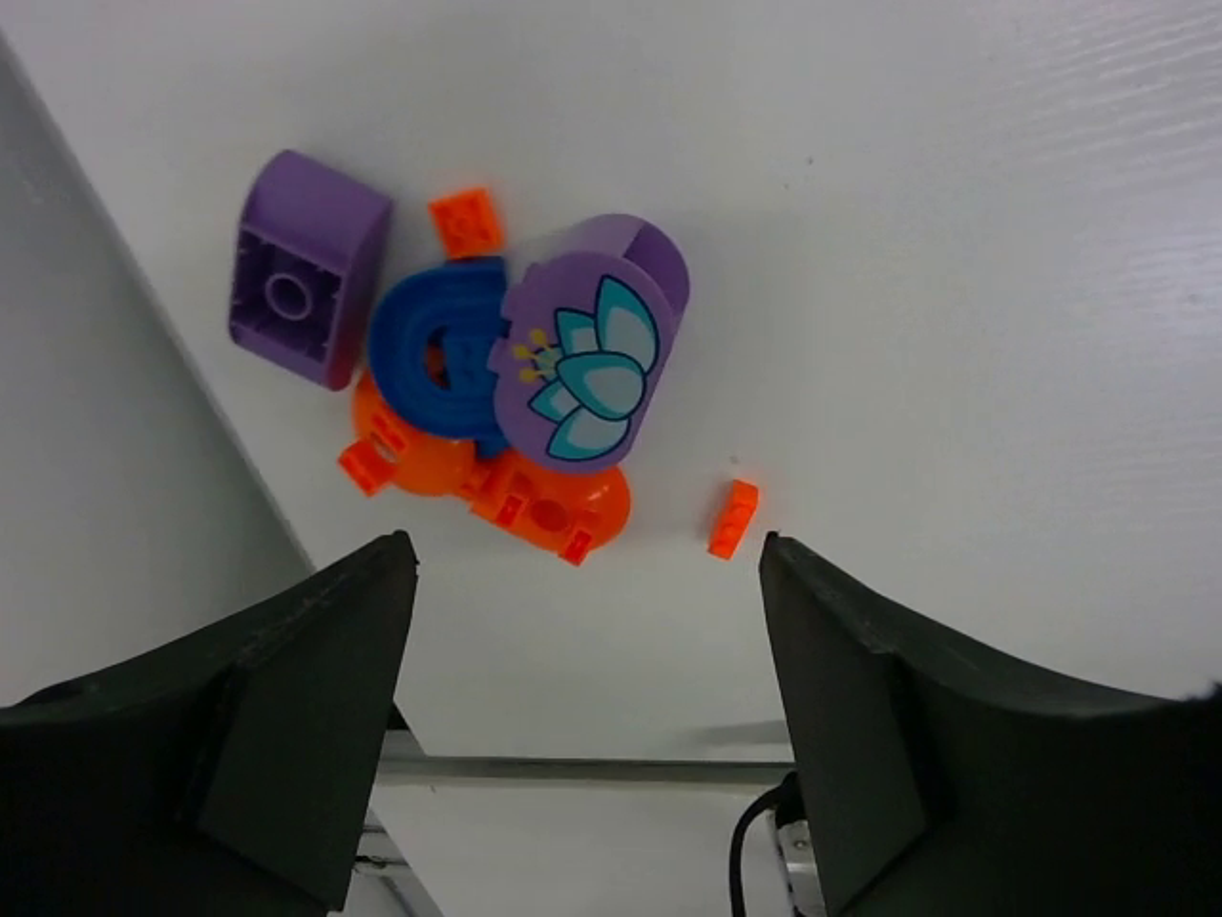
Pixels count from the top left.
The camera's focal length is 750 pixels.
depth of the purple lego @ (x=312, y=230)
approximately 7.6 inches
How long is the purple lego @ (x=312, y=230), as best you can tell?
approximately 2.3 inches
